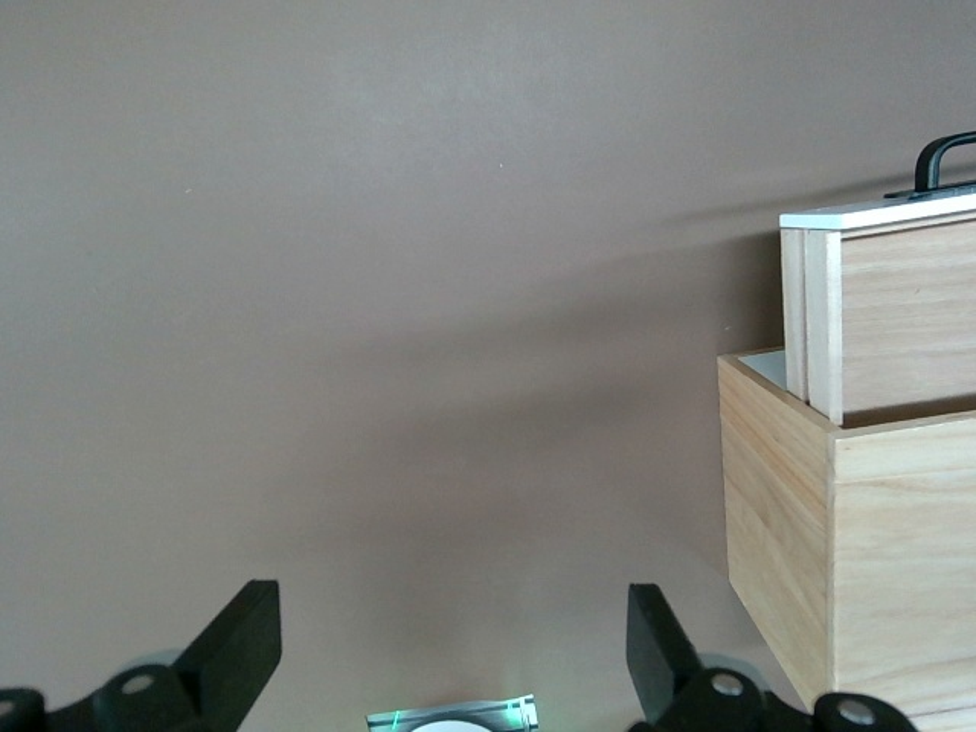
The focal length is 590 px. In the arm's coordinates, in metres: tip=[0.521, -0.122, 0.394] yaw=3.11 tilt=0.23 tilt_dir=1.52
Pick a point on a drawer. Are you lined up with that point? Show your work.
Drawer: pixel (902, 305)
Going straight down, the gripper lands at: (482, 307)
Error right in the image ≈ 0.296 m
Error up in the image ≈ 0.023 m
Image right, in the arm's axes = (cos(yaw), sin(yaw)) = (cos(3.11), sin(3.11)) = (-1.000, 0.032)
Image up, in the arm's axes = (-sin(yaw), cos(yaw)) = (-0.032, -1.000)
Move = error right * image right + error up * image up = 0.296 * (-1.000, 0.032) + 0.023 * (-0.032, -1.000) = (-0.297, -0.014) m
Target = tip + move = (0.521, -0.122) + (-0.297, -0.014) = (0.224, -0.136) m
Length of the move = sqrt((-0.297)^2 + (-0.014)^2) = 0.297 m
Lined up (within 0.02 m)? 0.297 >= 0.02, so no
